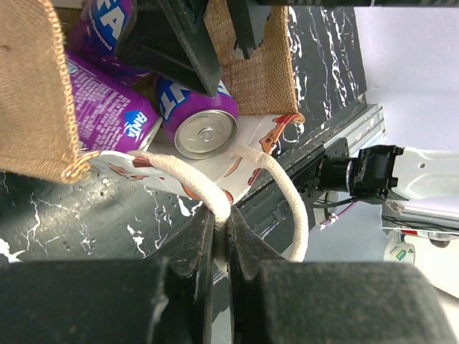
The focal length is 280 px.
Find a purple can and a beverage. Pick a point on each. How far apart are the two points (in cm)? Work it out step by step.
Purple can: at (199, 123), depth: about 20.4 cm
Beverage: at (104, 18), depth: about 18.2 cm
Difference in the image plane: about 9.0 cm
Depth difference = 20.4 - 18.2 = 2.2 cm
Total distance = sqrt(difference in the image plane^2 + depth difference^2) = sqrt(9.0^2 + 2.2^2) = 9.3 cm
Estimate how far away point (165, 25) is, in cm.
14.5
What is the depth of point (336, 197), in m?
0.550
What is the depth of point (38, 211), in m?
0.240
